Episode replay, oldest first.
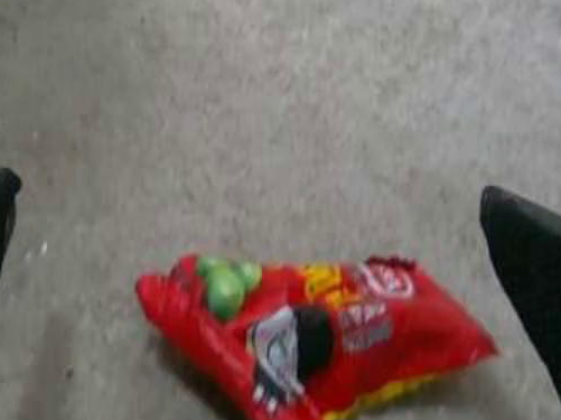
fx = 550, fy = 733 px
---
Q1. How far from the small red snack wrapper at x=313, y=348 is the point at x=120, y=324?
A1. 1.9in

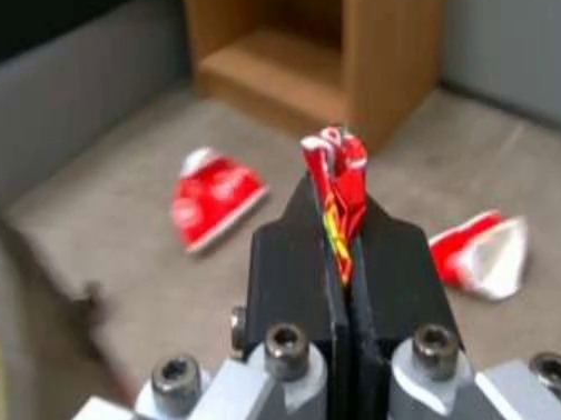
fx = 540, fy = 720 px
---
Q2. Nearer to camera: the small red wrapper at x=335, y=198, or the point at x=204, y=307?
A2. The small red wrapper at x=335, y=198

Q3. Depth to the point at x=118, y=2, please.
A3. 41.3in

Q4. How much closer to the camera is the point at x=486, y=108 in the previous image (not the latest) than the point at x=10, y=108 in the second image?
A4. 28.5in

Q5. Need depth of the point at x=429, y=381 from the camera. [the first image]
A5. 5.5in

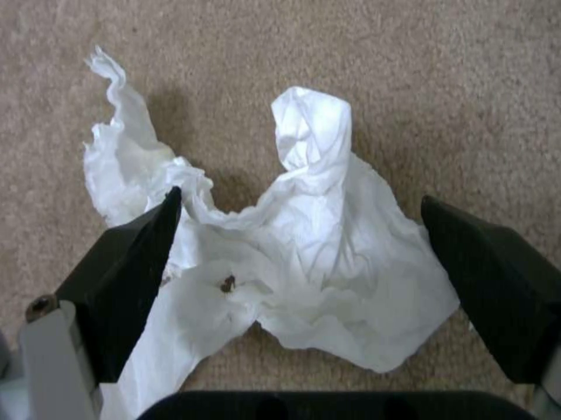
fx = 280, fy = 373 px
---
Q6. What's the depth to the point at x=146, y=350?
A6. 4.6in

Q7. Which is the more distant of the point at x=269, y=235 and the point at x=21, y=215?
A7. The point at x=21, y=215

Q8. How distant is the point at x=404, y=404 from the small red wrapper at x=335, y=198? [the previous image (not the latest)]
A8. 1.7in

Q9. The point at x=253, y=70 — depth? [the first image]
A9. 8.0in

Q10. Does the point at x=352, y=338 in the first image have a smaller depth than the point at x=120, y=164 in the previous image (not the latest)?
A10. Yes

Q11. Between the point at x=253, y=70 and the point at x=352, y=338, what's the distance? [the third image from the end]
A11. 4.1in

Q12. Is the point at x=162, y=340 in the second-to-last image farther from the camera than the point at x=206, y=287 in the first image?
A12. Yes

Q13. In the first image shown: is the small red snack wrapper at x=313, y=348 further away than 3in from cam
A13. Yes

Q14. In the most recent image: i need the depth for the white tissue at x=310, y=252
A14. 4.2in

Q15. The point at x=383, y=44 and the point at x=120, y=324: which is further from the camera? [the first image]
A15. The point at x=383, y=44

